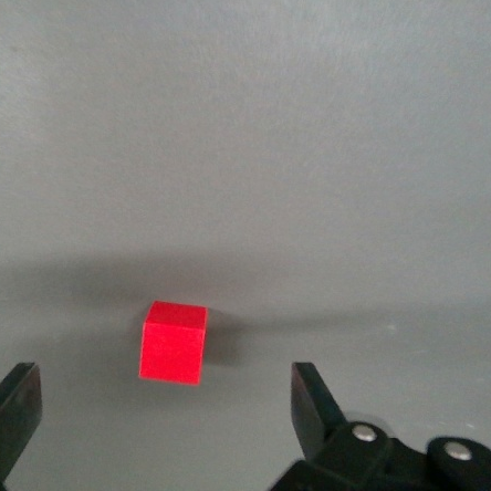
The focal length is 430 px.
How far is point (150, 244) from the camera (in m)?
0.267
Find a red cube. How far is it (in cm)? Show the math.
Position in the image: (174, 327)
Opposite edges: (143, 339), (202, 345)
Size in pixels = √((202 − 143)² + (345 − 339)²) = 59 px
Actual size ≈ 3.2 cm
Depth = focal length × actual size ÷ size in pixels = 430 × 3.2 ÷ 59 = 23.3 cm
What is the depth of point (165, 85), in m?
0.250
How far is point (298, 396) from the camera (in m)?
0.138
